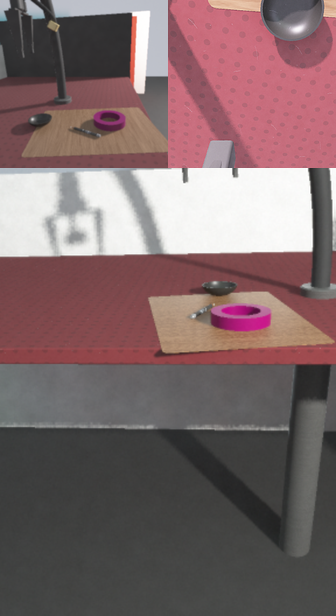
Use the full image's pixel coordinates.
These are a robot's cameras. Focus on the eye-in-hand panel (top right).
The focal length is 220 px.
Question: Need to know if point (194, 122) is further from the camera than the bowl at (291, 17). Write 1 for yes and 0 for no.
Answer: 1

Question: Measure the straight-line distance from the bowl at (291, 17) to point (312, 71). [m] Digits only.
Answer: 0.097

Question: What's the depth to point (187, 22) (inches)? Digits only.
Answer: 13.6

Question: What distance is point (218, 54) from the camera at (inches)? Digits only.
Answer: 14.4

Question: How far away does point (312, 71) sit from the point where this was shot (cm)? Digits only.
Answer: 35.8

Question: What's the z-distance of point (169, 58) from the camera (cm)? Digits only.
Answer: 38.2

